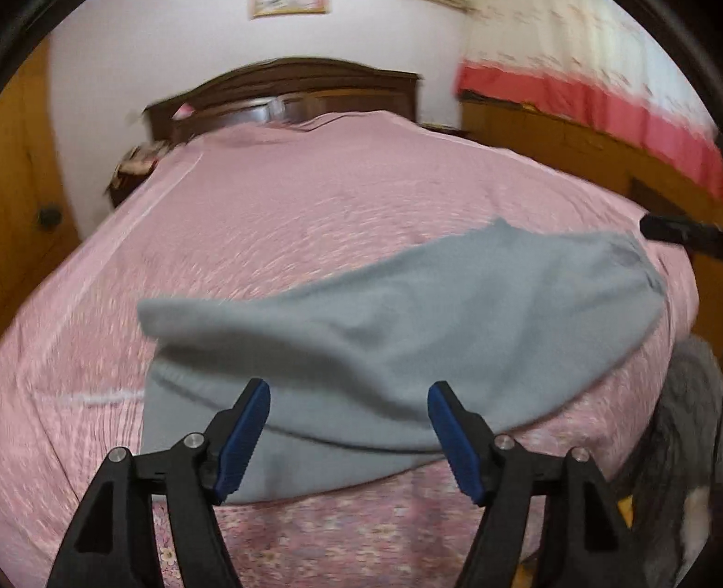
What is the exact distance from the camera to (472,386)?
0.18m

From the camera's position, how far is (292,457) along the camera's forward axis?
0.495 ft

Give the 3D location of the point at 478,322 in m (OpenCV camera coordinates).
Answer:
(0.098, 0.023, 0.224)

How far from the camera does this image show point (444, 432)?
9.4 centimetres

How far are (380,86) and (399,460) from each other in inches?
94.91

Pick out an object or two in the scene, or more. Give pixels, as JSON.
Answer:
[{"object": "pink bedspread", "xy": [267, 216]}]

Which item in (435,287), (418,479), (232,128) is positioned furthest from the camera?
(232,128)

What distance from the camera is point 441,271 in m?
0.27

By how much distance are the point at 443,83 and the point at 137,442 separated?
2.87 metres

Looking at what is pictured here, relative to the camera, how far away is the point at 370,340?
20.9 centimetres

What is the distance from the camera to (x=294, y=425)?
165 mm

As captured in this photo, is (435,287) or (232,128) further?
(232,128)

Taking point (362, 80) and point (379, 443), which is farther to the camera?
point (362, 80)

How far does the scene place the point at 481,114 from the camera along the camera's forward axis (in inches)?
74.68

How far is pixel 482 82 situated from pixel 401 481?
8.929ft

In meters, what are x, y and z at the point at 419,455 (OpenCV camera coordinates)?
(0.037, 0.099, 0.154)

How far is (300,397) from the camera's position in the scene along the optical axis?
180 mm

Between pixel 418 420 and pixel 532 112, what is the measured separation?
7.486ft
